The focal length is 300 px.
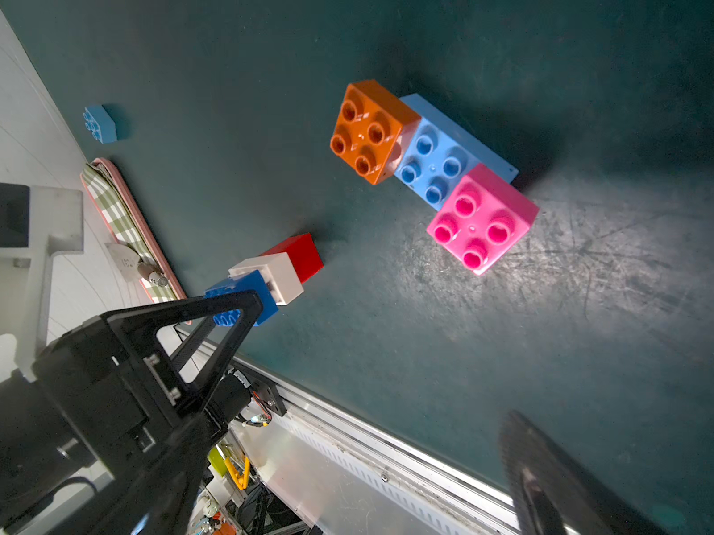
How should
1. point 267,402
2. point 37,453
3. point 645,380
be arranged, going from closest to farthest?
point 37,453
point 645,380
point 267,402

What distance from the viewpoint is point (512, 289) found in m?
0.176

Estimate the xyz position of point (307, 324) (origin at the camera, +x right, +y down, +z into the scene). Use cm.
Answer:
(-5.5, 5.8, 32.8)

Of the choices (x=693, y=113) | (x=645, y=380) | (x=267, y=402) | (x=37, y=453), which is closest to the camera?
(x=693, y=113)

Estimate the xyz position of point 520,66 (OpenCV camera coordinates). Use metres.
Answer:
(0.069, -0.080, 0.130)

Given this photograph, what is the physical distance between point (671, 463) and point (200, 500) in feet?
4.965

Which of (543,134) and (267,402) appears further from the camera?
(267,402)

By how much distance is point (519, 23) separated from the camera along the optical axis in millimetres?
124

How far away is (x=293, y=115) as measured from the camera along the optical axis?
211 mm

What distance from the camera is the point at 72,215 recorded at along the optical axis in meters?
0.153

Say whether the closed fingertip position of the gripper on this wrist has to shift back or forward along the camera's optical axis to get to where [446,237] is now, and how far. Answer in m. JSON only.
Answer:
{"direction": "forward", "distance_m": 0.043}

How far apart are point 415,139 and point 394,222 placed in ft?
0.204

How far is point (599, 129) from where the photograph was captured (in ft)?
0.410

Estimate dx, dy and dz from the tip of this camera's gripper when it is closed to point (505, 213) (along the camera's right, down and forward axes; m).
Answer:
(0.063, -0.070, 0.027)

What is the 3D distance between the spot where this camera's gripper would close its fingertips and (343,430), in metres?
0.328

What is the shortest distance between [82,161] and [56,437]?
2.158 ft

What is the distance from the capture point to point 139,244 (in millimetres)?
539

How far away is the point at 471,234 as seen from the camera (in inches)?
5.27

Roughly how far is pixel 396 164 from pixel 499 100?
0.170 ft

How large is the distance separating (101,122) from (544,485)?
55.7 cm

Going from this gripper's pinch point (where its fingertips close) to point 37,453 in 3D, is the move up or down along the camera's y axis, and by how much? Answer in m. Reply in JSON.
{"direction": "down", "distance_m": 0.030}

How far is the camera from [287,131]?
0.730ft

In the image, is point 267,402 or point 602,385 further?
point 267,402

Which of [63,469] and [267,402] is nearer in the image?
[63,469]

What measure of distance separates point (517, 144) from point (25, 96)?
31.35 inches

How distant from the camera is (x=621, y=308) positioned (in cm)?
14.9

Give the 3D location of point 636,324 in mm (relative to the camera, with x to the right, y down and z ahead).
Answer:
(131, 25, 148)
